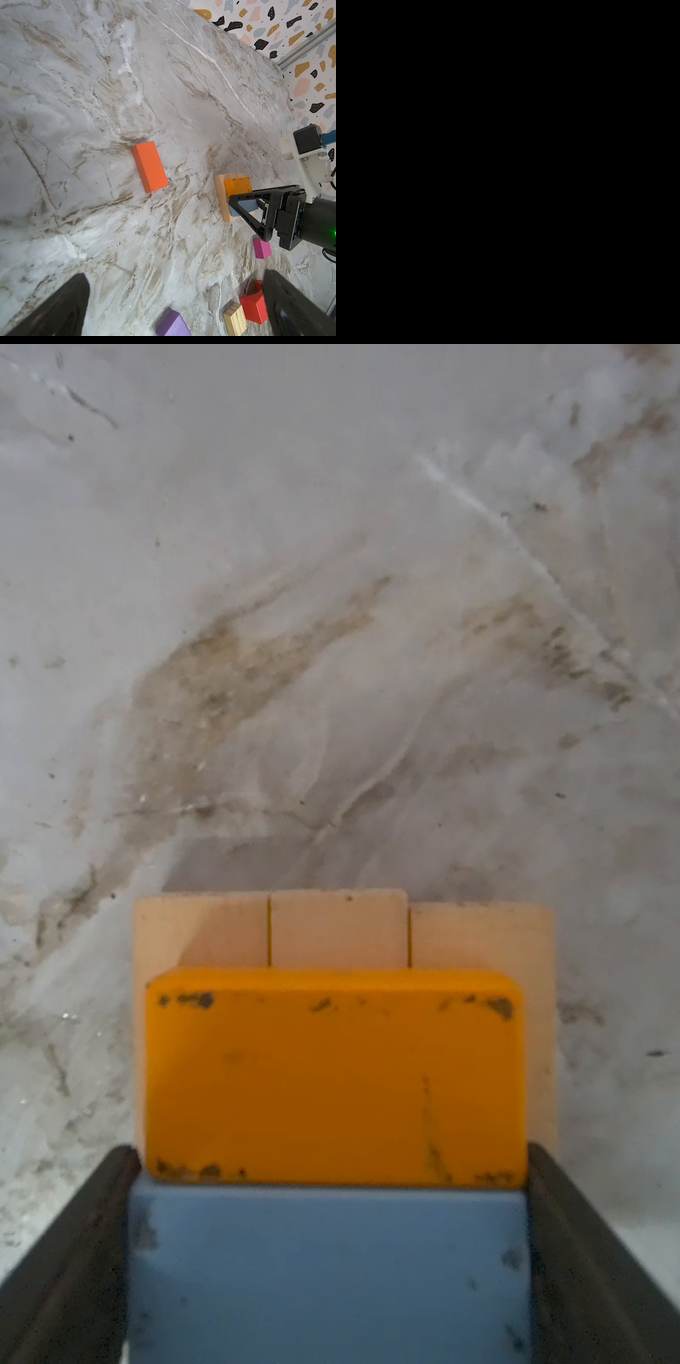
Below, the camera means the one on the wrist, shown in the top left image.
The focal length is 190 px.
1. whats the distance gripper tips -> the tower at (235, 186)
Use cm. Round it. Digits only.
25
